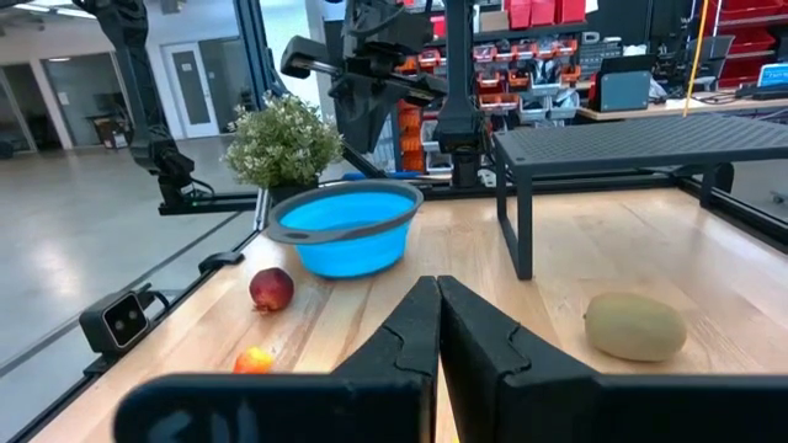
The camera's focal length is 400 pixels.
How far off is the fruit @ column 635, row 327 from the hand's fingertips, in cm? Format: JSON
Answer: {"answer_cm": 27}
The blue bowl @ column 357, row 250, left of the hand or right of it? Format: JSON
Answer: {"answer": "left"}
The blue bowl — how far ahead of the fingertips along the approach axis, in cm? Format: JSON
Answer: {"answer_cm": 32}
